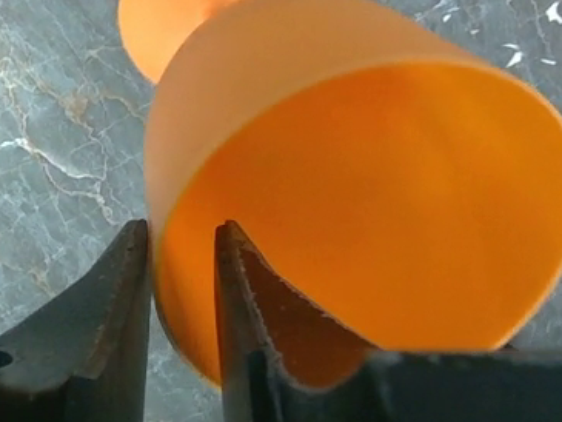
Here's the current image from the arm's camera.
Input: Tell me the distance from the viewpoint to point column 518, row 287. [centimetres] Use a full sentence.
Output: Measured from the camera, point column 518, row 287 is 14.9 centimetres away.
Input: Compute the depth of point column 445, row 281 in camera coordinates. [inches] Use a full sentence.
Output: Along the camera's viewing axis, point column 445, row 281 is 6.4 inches out.
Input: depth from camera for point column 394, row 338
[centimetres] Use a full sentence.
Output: The z-distance from the camera to point column 394, row 338 is 16.1 centimetres.
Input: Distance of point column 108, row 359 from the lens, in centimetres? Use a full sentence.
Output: The camera sees point column 108, row 359 at a depth of 7.4 centimetres.
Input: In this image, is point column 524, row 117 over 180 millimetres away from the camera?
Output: No.
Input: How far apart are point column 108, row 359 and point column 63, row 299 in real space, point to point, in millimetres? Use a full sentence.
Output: The distance from point column 108, row 359 to point column 63, row 299 is 25 millimetres.
